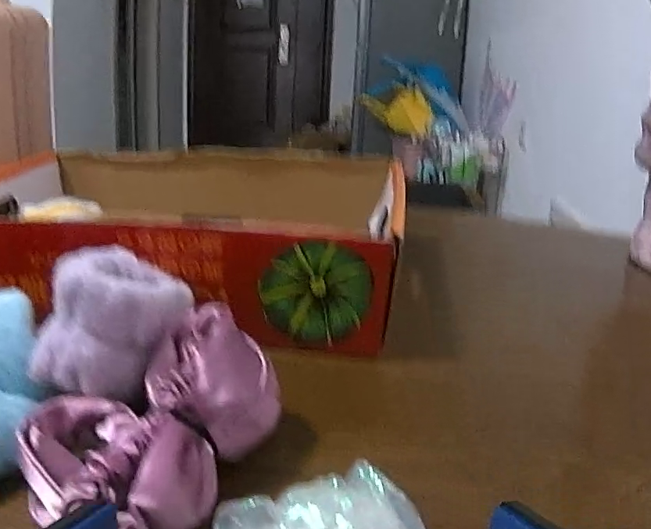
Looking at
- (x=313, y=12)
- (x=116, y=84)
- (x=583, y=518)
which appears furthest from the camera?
(x=313, y=12)

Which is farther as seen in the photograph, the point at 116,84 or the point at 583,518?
the point at 116,84

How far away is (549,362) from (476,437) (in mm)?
97

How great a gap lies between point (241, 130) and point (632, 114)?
403.5cm

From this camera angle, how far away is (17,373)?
211 mm

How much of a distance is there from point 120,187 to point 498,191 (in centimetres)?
170.0

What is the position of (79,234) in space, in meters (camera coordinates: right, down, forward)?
(-0.133, -0.020, 0.297)

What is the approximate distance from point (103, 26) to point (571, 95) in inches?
104.66

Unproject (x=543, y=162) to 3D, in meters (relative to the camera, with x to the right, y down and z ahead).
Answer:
(0.625, -0.311, 1.592)

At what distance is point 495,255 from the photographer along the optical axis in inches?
19.65

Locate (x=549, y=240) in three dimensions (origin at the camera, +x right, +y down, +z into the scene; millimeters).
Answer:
(226, -31, 563)

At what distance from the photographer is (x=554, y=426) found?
261 millimetres

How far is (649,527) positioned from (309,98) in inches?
185.45

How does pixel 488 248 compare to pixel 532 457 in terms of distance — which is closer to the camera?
pixel 532 457

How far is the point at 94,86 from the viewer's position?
3022 millimetres

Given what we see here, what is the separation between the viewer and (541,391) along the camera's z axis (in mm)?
290

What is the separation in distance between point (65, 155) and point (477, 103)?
225.3 cm

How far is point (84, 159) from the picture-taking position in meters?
0.52

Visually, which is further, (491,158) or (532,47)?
(491,158)

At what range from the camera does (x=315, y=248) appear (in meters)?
0.29

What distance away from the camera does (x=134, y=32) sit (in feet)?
11.69

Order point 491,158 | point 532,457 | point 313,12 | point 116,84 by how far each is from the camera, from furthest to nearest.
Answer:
1. point 313,12
2. point 116,84
3. point 491,158
4. point 532,457

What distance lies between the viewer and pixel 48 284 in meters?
0.31
